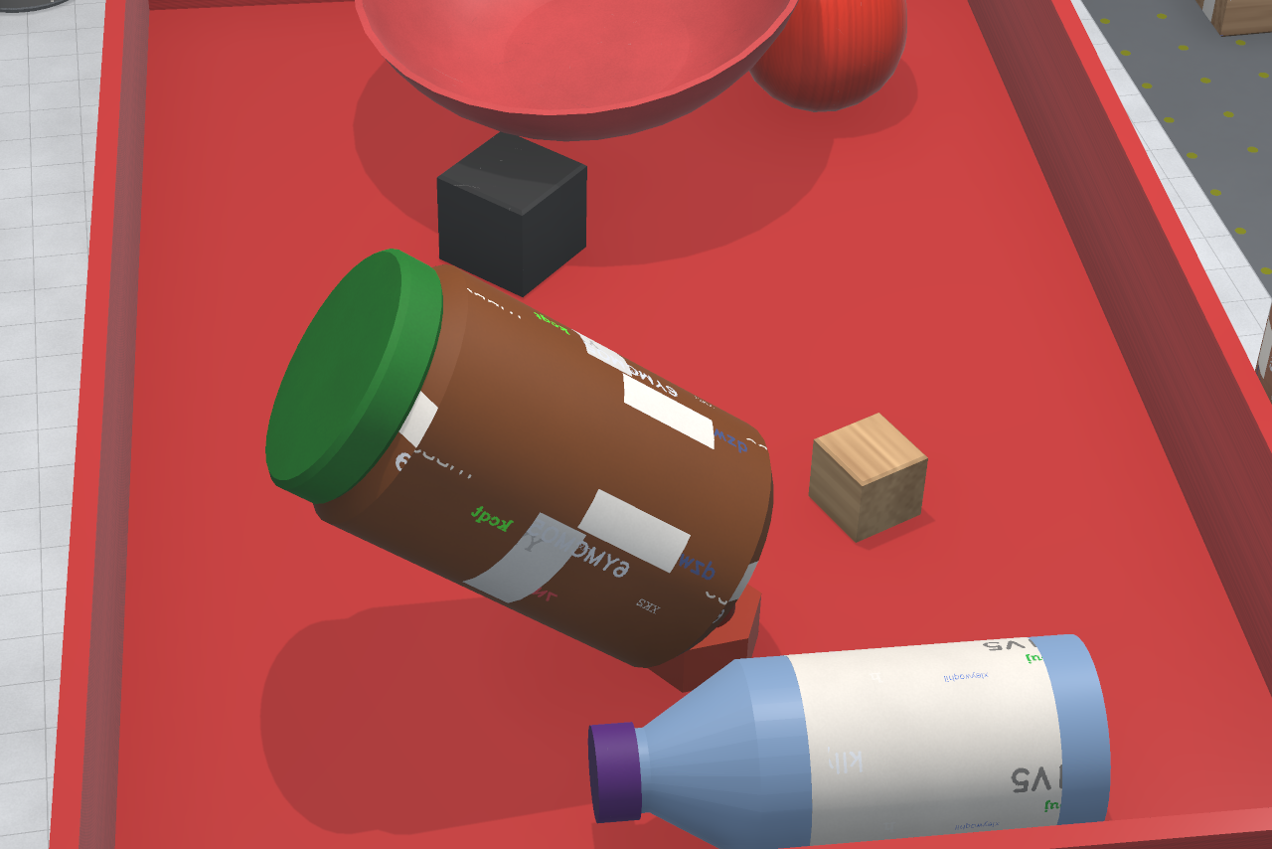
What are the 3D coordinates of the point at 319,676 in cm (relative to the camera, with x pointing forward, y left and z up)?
(83.5, 10.6, -8.5)

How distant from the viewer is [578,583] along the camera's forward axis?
2.490 ft

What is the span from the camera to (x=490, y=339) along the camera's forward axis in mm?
735

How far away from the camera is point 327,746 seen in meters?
0.81

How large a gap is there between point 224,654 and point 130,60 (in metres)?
0.30

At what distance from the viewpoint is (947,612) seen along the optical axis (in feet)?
2.84

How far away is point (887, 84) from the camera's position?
1.12m

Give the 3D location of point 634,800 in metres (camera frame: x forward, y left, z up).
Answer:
(0.750, 0.000, -0.114)

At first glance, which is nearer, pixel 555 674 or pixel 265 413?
pixel 555 674

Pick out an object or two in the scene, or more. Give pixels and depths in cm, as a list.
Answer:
- block (868, 477): 87.4 cm
- cube (512, 213): 97.0 cm

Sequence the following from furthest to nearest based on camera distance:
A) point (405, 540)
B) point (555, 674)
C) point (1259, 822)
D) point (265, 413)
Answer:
point (265, 413) > point (555, 674) > point (405, 540) > point (1259, 822)

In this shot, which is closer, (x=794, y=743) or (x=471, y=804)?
(x=794, y=743)

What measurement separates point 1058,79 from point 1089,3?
1365 millimetres

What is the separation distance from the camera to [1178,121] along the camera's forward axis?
7.230ft

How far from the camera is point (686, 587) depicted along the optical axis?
0.77 meters

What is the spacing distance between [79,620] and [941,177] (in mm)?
466

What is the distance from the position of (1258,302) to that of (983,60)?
0.652ft

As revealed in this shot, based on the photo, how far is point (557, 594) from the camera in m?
0.76
